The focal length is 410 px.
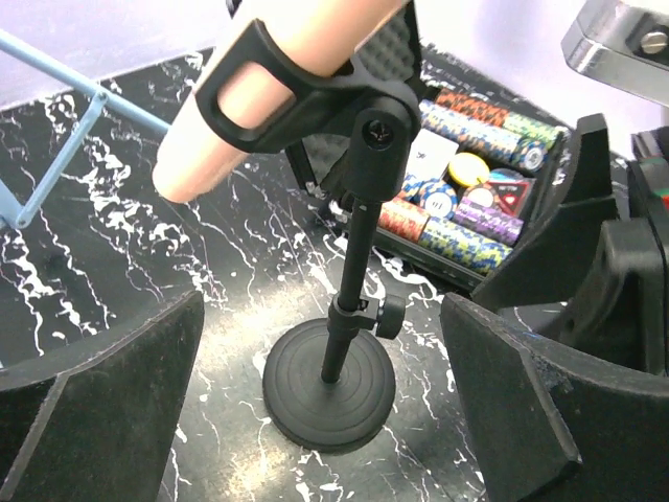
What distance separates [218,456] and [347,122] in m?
0.288

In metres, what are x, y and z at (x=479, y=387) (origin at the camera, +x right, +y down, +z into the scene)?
(0.041, 0.036, 0.109)

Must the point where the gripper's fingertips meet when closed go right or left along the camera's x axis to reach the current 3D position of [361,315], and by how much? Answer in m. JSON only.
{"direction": "right", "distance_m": 0.022}

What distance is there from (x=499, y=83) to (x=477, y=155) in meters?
0.230

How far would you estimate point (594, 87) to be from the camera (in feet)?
1.893

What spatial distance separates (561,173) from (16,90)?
73.2 cm

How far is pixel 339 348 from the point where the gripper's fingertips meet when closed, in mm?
142

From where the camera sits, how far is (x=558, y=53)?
1.952ft

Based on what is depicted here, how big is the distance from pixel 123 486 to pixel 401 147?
12.0 cm

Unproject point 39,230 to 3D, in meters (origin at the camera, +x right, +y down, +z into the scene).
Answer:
(-0.311, -0.026, 0.438)

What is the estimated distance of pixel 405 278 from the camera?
0.431 metres

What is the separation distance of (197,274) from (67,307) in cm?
12.3

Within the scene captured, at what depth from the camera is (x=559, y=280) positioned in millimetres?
227

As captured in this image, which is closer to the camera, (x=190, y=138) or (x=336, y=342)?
(x=190, y=138)

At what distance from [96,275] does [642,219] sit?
0.437 meters

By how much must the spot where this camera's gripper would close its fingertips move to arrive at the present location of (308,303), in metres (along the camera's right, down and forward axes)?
(-0.016, 0.031, 0.258)

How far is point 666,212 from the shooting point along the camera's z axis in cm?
12.4

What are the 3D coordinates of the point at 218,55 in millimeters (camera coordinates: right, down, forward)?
(-34, -62, 127)

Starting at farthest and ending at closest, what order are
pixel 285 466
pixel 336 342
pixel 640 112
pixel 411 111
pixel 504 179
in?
pixel 640 112
pixel 504 179
pixel 285 466
pixel 336 342
pixel 411 111

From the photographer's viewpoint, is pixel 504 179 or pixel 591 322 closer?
pixel 591 322

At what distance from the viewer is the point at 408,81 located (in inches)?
22.61

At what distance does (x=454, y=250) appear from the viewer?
40.8cm

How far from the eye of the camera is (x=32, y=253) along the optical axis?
420 millimetres

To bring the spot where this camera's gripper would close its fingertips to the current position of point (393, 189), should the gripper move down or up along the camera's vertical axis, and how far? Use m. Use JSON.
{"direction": "up", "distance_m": 0.042}

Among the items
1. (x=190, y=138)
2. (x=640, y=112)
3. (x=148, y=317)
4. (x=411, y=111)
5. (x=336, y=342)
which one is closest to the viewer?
(x=148, y=317)

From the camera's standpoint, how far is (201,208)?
471 millimetres

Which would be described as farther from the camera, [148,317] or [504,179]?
[504,179]
